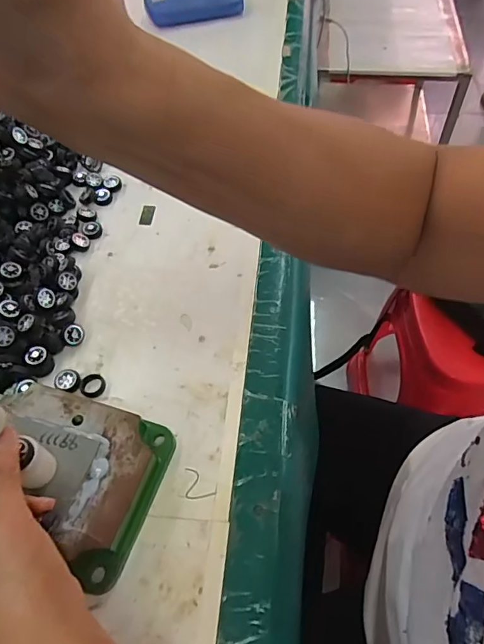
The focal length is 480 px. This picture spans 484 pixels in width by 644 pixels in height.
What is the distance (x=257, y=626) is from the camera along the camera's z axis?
315mm

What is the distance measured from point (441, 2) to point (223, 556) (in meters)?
1.591

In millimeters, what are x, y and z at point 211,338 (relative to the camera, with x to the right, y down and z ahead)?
(-26, 14, 434)

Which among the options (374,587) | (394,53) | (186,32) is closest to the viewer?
(374,587)

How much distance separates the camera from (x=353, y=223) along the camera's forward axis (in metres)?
0.254

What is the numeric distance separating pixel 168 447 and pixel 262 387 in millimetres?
89

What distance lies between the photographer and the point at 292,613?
33.0cm

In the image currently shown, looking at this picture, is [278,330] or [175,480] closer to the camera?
[175,480]

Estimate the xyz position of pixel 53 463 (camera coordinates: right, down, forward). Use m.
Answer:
(-0.126, 0.095, 0.336)

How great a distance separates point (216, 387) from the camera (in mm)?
409

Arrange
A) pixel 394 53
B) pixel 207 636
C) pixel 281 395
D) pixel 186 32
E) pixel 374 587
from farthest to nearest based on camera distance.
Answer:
pixel 394 53 > pixel 186 32 > pixel 374 587 > pixel 281 395 > pixel 207 636

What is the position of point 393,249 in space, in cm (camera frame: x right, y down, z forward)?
(8.7, -4.1, 27.0)

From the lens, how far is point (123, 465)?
34.6 centimetres

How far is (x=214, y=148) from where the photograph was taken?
0.200 metres

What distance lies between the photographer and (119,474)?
0.343 m

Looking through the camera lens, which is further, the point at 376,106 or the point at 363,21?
the point at 376,106

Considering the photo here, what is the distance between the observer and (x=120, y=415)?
0.368 metres

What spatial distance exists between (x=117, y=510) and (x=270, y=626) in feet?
0.407

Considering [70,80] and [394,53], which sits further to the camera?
[394,53]

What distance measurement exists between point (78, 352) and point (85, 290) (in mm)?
69

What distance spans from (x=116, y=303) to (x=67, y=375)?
82mm

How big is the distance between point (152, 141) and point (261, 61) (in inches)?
26.27

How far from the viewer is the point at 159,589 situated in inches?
13.00
